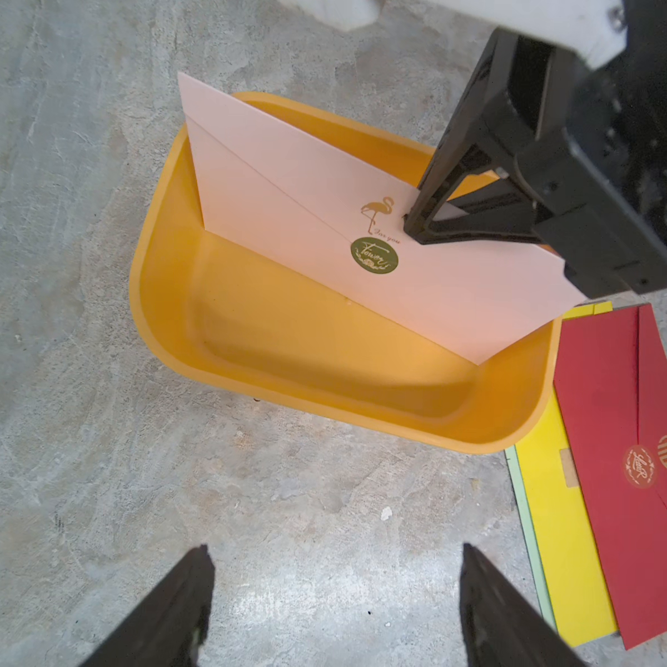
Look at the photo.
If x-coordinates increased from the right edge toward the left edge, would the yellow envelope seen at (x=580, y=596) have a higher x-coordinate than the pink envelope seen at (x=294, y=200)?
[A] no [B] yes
A
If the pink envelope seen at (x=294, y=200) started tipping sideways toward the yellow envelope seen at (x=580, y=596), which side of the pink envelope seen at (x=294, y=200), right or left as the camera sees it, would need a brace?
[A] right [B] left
A
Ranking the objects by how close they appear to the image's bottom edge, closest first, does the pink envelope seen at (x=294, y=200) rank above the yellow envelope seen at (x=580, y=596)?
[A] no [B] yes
A
